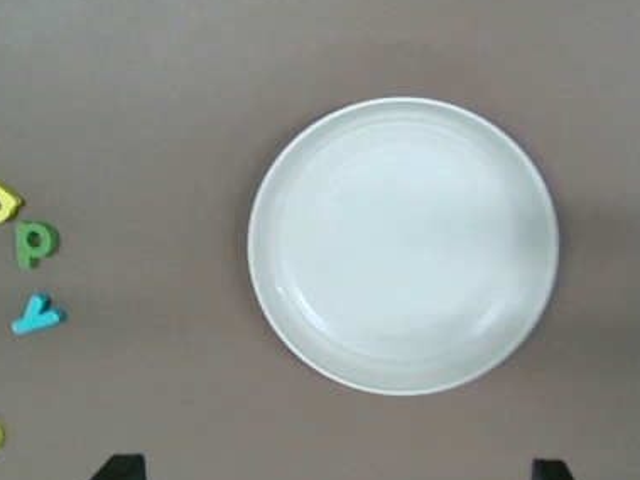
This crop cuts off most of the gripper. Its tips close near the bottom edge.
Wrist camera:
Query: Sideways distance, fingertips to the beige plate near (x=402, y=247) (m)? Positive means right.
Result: 0.024
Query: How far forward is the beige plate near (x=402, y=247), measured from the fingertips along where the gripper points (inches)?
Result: 11.1
